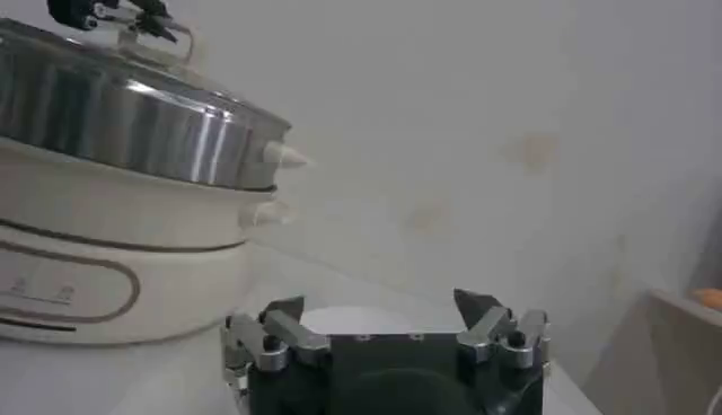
> Determine the additional camera distance of point column 697, row 320 over point column 204, row 364. Tell me briefly.
Something like 36.5cm.
> Determine the additional camera distance of point column 428, row 158 over point column 108, row 18. Tell me briefly.
Something like 36.3cm.
> the depth at point column 420, row 203? Answer in a sentence.
Its depth is about 72.0cm.
> Estimate how far from the lens point column 223, row 69 is. Answer in a sentence.
Its depth is about 72.4cm.
> Quick check: how far is point column 420, row 203 from point column 452, row 307? Tell me briefly.
21.5cm or so.
> Give me the depth of point column 452, row 307. Answer in a sentence.
The depth is 73.7cm.
